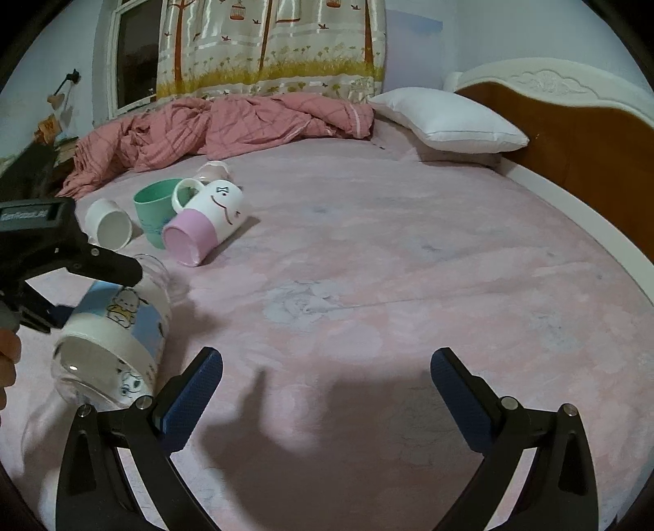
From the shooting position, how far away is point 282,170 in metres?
0.59

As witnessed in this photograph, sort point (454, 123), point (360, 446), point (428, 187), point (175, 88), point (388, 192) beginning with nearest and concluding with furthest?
point (360, 446), point (388, 192), point (428, 187), point (454, 123), point (175, 88)

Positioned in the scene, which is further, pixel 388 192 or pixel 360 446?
pixel 388 192

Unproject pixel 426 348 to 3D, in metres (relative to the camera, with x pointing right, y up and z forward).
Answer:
(0.075, -0.054, 0.174)

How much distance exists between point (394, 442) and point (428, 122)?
72.9cm

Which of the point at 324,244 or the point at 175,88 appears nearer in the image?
the point at 324,244

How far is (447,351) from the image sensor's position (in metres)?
0.10

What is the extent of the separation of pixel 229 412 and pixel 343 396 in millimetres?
74

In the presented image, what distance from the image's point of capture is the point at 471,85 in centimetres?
77.9

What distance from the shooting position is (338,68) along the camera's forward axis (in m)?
0.87

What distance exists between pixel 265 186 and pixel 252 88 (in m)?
0.90

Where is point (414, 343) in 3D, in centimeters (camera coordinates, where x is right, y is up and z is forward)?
(6.7, -5.1, 17.8)

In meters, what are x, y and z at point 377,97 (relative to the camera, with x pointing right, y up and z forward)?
(0.225, 0.808, 0.905)

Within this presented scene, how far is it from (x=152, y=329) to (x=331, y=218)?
0.936 ft

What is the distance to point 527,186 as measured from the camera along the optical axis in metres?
0.61

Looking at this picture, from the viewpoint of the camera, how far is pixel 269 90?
3.131 feet

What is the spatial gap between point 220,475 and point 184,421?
0.230ft

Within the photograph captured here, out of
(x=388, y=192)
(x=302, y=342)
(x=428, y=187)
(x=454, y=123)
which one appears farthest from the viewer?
(x=454, y=123)

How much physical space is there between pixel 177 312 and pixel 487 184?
29.05 inches

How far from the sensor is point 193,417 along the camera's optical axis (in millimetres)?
72

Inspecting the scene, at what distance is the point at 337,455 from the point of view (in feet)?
0.38

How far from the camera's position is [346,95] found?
97.8cm
